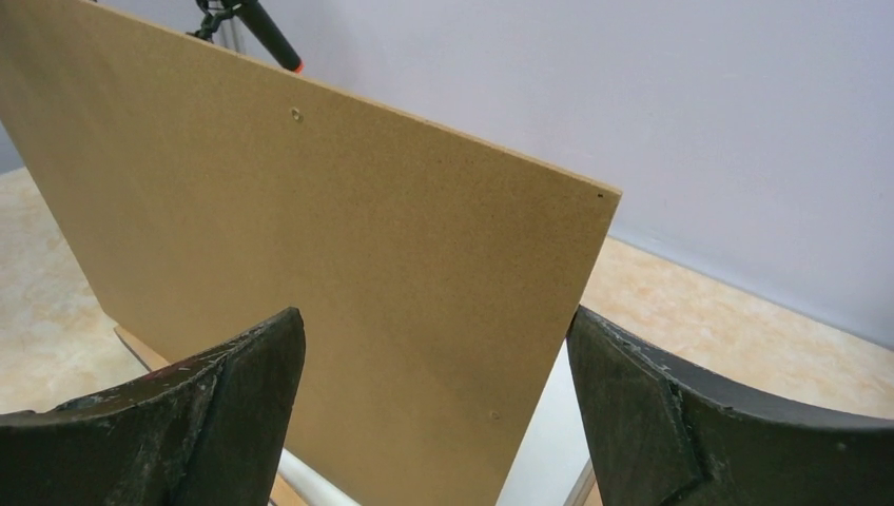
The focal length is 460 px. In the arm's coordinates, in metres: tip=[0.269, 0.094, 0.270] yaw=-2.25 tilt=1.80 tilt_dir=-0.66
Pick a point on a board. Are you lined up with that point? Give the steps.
Board: at (252, 194)
Going straight down, the gripper lands: below the picture
Error right in the picture ≈ -0.078 m
Error up in the picture ≈ 0.059 m
Picture right, in the arm's axes = (cos(yaw), sin(yaw)) = (cos(-2.25), sin(-2.25)) = (-0.628, -0.778)
Picture up, in the arm's axes = (-sin(yaw), cos(yaw)) = (0.778, -0.628)
Move = error right × picture right + error up × picture up = -0.078 × (-0.628, -0.778) + 0.059 × (0.778, -0.628) = (0.095, 0.024) m
New position = tip + move = (0.269, 0.094) + (0.095, 0.024) = (0.364, 0.118) m
Length of the move = √(0.095² + 0.024²) = 0.098 m
Lined up (within 0.02 m)? 0.098 ≥ 0.02, so no
